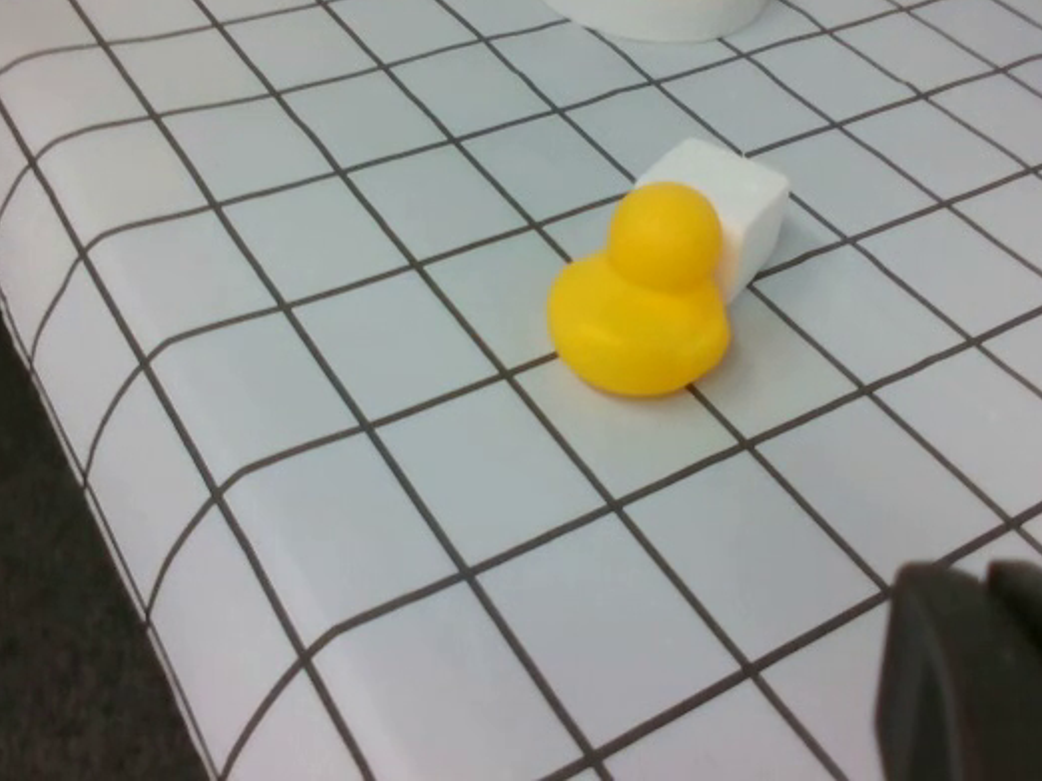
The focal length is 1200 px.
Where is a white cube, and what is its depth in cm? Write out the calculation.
Position in the image: (725, 204)
Edges: (679, 144), (769, 256)
Size in the image = sqrt((769 - 679)^2 + (256 - 144)^2) = 144 px
True size ≈ 3.9 cm
Distance from the camera = focal length * true size / size in the image = 1200 * 3.9 / 144 = 32.5 cm
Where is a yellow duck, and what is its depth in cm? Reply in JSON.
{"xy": [645, 302], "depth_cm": 29.4}
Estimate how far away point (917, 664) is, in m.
0.103
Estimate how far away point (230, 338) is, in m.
0.302
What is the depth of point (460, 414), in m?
0.290
